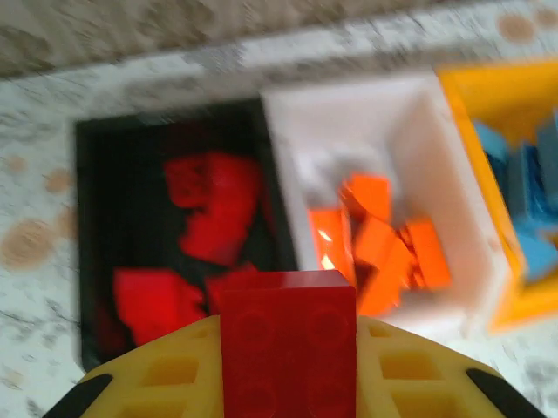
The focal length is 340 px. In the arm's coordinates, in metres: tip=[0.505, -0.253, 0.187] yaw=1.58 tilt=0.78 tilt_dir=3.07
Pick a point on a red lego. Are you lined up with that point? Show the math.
Red lego: pixel (289, 324)
Where the gripper would land if it went straight down: (288, 333)
Gap right in the picture ~ -0.002 m
Gap up in the picture ~ 0.002 m
Picture right, in the arm's axes = (cos(yaw), sin(yaw)) = (cos(1.58), sin(1.58)) = (-0.009, 1.000)
Picture up, in the arm's axes = (-sin(yaw), cos(yaw)) = (-1.000, -0.009)
Move = gap right * picture right + gap up * picture up = -0.002 * (-0.009, 1.000) + 0.002 * (-1.000, -0.009) = (-0.002, -0.002) m
Target = tip + move = (0.505, -0.253) + (-0.002, -0.002) = (0.503, -0.255) m
Length of the move = sqrt((-0.002)**2 + (-0.002)**2) = 0.003 m
Lined up (within 0.02 m)? 0.003 < 0.02, so yes
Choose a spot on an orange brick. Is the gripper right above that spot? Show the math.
Orange brick: pixel (375, 239)
Where the gripper would land if it went straight down: (288, 333)
Gap right in the picture ~ 0.074 m
Gap up in the picture ~ 0.059 m
Picture right, in the arm's axes = (cos(yaw), sin(yaw)) = (cos(1.58), sin(1.58)) = (-0.009, 1.000)
Picture up, in the arm's axes = (-sin(yaw), cos(yaw)) = (-1.000, -0.009)
Move = gap right * picture right + gap up * picture up = 0.074 * (-0.009, 1.000) + 0.059 * (-1.000, -0.009) = (-0.060, 0.073) m
Target = tip + move = (0.505, -0.253) + (-0.060, 0.073) = (0.445, -0.180) m
Length of the move = sqrt((-0.060)**2 + 0.073**2) = 0.094 m
Lined up (within 0.02 m)? 0.094 >= 0.02, so no
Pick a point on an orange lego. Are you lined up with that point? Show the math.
Orange lego: pixel (364, 195)
Where the gripper would land if it went straight down: (288, 333)
Gap right in the picture ~ 0.069 m
Gap up in the picture ~ 0.092 m
Picture right, in the arm's axes = (cos(yaw), sin(yaw)) = (cos(1.58), sin(1.58)) = (-0.009, 1.000)
Picture up, in the arm's axes = (-sin(yaw), cos(yaw)) = (-1.000, -0.009)
Move = gap right * picture right + gap up * picture up = 0.069 * (-0.009, 1.000) + 0.092 * (-1.000, -0.009) = (-0.093, 0.068) m
Target = tip + move = (0.505, -0.253) + (-0.093, 0.068) = (0.412, -0.185) m
Length of the move = sqrt((-0.093)**2 + 0.068**2) = 0.115 m
Lined up (within 0.02 m)? 0.115 >= 0.02, so no
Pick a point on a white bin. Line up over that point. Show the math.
White bin: pixel (384, 126)
Where the gripper would land if it went straight down: (288, 333)
Gap right in the picture ~ 0.091 m
Gap up in the picture ~ 0.153 m
Picture right, in the arm's axes = (cos(yaw), sin(yaw)) = (cos(1.58), sin(1.58)) = (-0.009, 1.000)
Picture up, in the arm's axes = (-sin(yaw), cos(yaw)) = (-1.000, -0.009)
Move = gap right * picture right + gap up * picture up = 0.091 * (-0.009, 1.000) + 0.153 * (-1.000, -0.009) = (-0.154, 0.090) m
Target = tip + move = (0.505, -0.253) + (-0.154, 0.090) = (0.351, -0.163) m
Length of the move = sqrt((-0.154)**2 + 0.090**2) = 0.178 m
Lined up before moving (within 0.02 m)? 0.178 >= 0.02, so no
